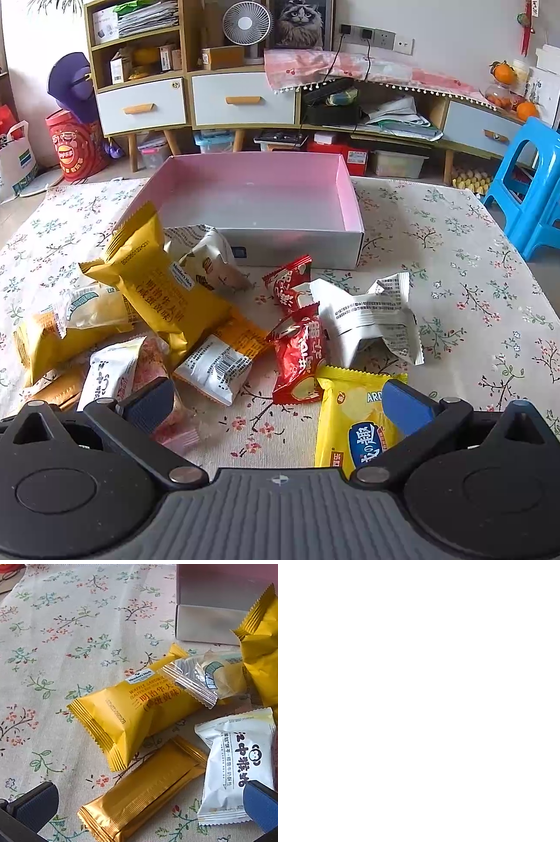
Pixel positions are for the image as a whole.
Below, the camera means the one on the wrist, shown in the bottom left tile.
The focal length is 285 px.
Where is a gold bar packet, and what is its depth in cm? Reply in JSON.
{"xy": [143, 791], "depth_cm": 19.6}
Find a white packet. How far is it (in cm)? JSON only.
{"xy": [238, 757], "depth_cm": 19.0}
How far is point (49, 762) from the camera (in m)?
0.22
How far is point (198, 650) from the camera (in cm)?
30.4
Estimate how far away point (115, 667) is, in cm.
28.7
